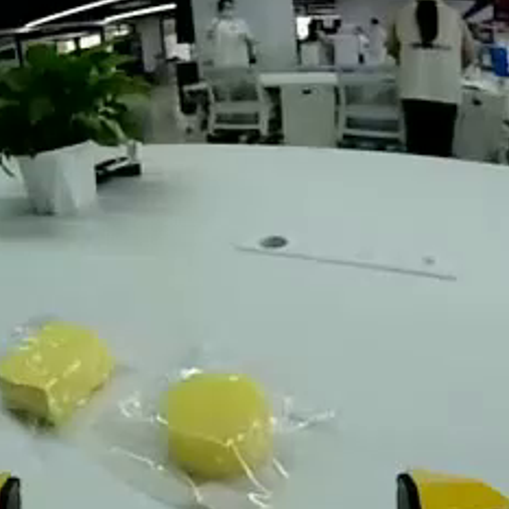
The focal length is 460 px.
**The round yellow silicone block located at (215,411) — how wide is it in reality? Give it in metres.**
around 0.069 m

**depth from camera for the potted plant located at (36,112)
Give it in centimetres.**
around 70.4 cm

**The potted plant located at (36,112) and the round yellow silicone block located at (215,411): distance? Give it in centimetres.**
around 61.6 cm

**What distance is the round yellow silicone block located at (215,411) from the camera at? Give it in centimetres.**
around 30.5 cm

